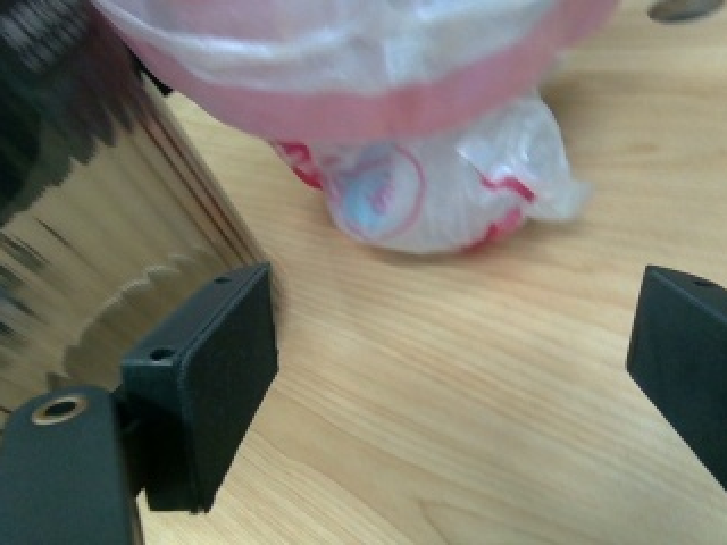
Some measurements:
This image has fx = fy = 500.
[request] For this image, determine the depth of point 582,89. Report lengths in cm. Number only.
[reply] 32
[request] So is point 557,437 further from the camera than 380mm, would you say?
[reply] nope
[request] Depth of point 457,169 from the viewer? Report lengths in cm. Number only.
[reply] 21
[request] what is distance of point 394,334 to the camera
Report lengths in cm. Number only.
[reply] 25
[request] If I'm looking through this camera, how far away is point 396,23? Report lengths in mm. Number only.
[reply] 156
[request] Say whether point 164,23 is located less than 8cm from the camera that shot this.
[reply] nope
